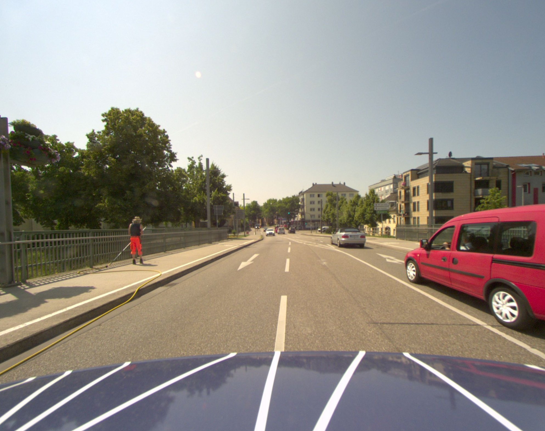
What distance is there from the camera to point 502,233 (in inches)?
142

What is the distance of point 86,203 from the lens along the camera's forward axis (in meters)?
27.7

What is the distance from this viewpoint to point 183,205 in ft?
96.7

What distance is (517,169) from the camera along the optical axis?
36.1 m

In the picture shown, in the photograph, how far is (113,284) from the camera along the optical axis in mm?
6935

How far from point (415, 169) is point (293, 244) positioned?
3591 cm

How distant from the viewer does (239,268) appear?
9.80m

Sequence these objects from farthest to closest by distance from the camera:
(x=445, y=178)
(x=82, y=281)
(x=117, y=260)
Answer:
1. (x=445, y=178)
2. (x=117, y=260)
3. (x=82, y=281)

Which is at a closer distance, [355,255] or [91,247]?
[91,247]

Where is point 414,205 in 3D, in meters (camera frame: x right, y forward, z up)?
(25.48, 44.41, 1.70)

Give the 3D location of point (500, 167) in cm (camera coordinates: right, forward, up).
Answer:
(3418, 3713, 714)

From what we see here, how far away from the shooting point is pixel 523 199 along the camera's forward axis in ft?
120

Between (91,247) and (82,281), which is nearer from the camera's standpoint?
(82,281)

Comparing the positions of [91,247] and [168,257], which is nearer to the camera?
[91,247]

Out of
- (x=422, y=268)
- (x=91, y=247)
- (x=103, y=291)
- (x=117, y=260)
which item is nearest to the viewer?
(x=422, y=268)

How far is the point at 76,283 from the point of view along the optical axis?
702 cm

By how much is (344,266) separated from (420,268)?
3.96m

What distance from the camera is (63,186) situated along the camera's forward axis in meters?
28.2

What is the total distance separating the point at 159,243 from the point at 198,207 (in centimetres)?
1597

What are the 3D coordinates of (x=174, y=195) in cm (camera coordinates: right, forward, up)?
(-1166, 3023, 230)

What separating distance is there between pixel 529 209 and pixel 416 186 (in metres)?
15.5

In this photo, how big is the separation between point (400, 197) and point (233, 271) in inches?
1943

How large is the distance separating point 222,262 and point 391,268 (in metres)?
7.27
